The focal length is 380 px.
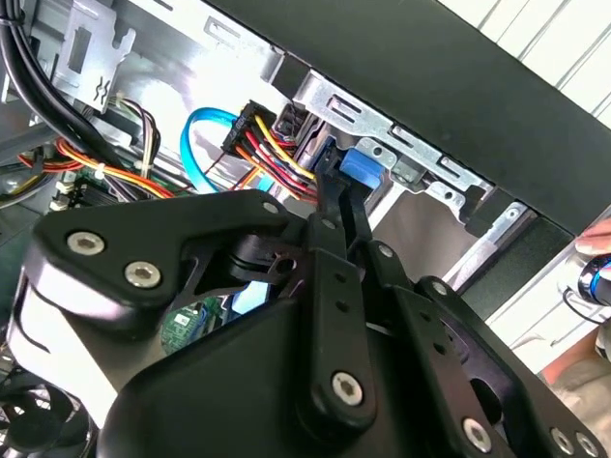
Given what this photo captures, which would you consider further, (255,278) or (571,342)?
(571,342)

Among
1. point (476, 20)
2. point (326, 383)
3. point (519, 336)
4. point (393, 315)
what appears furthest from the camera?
point (519, 336)

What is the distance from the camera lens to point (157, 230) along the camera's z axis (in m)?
0.085

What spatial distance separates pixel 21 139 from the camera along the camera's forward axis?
23.2 centimetres

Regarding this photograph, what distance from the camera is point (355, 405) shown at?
2.50 inches

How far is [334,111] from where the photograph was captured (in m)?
0.132

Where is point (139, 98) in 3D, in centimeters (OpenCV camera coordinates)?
(-13.0, -10.2, 29.6)

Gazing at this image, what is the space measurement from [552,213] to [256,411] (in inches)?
5.27

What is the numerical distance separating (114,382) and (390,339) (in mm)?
60

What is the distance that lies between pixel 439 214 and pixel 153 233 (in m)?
0.186

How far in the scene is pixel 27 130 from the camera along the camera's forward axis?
236 mm

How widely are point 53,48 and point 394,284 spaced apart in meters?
0.298

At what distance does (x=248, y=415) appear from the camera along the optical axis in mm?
61

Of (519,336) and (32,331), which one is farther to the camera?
(519,336)

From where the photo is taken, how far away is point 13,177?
31.4cm

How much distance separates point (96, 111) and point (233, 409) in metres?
0.302

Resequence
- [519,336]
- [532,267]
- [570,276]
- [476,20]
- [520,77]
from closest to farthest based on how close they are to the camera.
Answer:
[520,77]
[532,267]
[476,20]
[570,276]
[519,336]

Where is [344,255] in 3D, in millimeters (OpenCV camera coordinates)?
(12, 8, 113)

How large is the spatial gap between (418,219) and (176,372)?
223 millimetres

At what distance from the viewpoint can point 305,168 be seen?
0.538 ft

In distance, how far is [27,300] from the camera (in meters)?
0.075

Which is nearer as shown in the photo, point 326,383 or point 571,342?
point 326,383

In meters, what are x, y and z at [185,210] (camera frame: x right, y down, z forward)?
(-0.030, -0.005, 0.096)
